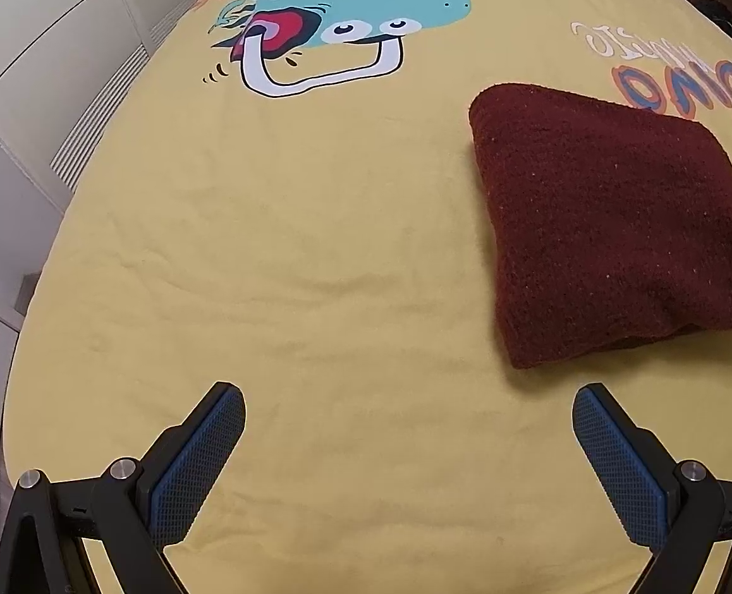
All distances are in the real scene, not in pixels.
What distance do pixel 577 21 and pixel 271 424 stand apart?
0.722 metres

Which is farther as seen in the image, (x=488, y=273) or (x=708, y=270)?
(x=488, y=273)

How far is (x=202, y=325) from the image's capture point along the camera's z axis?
1.108ft

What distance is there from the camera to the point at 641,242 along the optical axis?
8.70 inches

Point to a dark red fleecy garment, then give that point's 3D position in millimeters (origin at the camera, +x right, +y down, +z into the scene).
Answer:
(619, 224), at (176, -49, 227)

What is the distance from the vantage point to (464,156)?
0.358 metres

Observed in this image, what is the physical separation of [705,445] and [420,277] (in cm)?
28.4

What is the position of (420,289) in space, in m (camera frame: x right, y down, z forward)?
(0.044, -0.006, 0.313)

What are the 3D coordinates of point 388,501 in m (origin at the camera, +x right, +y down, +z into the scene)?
(0.013, 0.146, 0.251)

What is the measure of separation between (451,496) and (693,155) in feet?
1.089

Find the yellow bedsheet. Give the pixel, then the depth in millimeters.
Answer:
[310, 257], 344 millimeters

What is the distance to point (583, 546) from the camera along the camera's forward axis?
0.204m

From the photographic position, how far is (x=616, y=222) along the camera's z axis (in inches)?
8.97

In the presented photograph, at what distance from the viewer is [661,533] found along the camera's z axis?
0.050 m

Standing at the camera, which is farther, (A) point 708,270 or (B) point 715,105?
(B) point 715,105

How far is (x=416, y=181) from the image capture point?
35.6cm

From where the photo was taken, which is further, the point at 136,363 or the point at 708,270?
the point at 136,363

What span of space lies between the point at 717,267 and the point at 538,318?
154 millimetres

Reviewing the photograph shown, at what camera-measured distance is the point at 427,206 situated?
1.126ft
